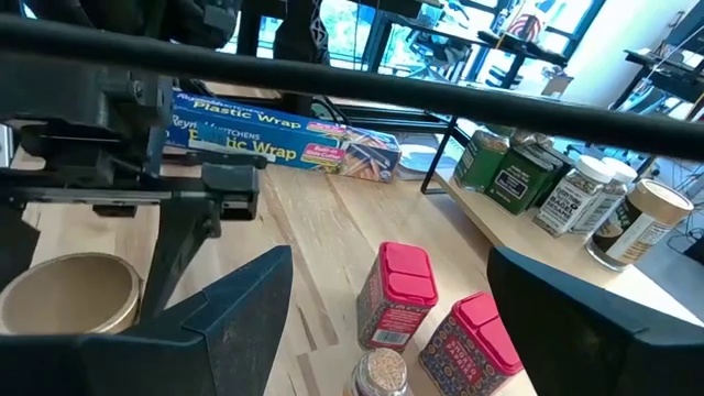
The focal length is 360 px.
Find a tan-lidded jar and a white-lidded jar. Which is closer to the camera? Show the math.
Tan-lidded jar: pixel (653, 208), depth ≈ 41.6 cm
White-lidded jar: pixel (614, 190), depth ≈ 46.3 cm
Comparison: 41.6 < 46.3
Closer: tan-lidded jar
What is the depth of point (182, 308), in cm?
6.7
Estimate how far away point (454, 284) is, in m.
0.43
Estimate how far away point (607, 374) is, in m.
0.06
